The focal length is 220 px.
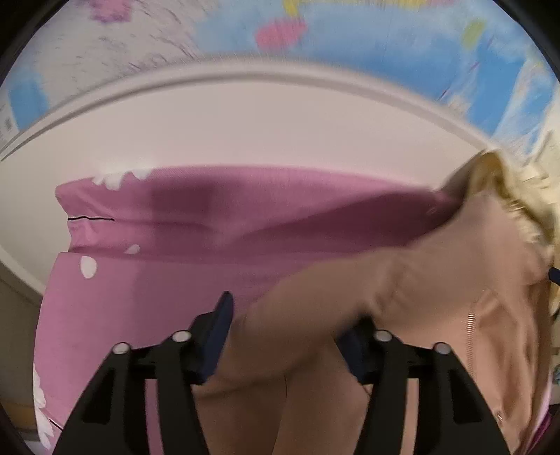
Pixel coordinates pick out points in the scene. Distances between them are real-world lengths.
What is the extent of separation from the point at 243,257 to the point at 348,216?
0.355 feet

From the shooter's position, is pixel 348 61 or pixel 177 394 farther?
pixel 348 61

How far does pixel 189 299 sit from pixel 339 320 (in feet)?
0.415

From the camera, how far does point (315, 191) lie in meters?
0.181

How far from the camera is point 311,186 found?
0.592 feet

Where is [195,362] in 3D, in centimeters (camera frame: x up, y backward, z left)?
(-4.6, -6.7, 3.3)

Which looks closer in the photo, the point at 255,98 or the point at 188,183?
the point at 255,98

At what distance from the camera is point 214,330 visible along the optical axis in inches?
3.36

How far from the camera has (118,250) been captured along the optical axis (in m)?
0.187

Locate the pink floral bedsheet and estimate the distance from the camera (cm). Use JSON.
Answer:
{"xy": [147, 280], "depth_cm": 16.9}

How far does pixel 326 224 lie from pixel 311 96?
118 mm

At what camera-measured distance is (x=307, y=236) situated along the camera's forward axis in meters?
0.207

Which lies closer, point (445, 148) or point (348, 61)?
point (348, 61)

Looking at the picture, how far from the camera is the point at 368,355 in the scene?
0.228ft

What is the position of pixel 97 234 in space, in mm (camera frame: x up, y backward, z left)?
(7, -188, 221)

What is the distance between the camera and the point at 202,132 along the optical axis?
0.463 feet

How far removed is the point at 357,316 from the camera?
0.087 meters

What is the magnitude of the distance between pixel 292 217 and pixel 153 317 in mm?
150
